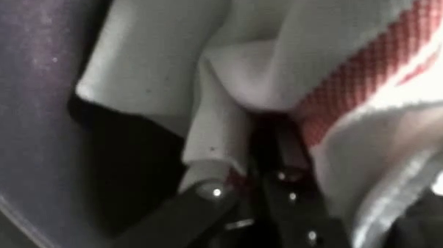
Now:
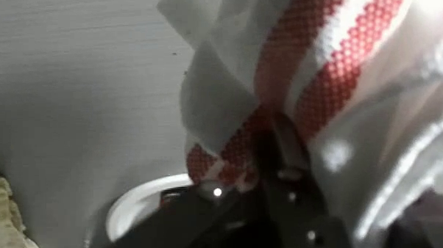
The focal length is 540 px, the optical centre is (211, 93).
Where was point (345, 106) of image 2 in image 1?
moved
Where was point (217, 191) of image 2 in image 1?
on the gripper
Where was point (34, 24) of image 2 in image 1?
out of view
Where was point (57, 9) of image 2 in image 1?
out of view
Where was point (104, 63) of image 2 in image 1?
out of view
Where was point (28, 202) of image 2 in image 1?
out of view
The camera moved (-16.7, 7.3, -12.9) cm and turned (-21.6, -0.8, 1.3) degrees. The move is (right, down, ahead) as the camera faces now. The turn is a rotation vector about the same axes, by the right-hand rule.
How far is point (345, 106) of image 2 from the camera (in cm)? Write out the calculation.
Same point in image 1: it moved, so can't triangulate
Estimated depth ~ 12.7 cm
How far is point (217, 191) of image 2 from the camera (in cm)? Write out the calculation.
Same point in image 1: it moves with the camera, so can't triangulate
Estimated depth ~ 11.8 cm
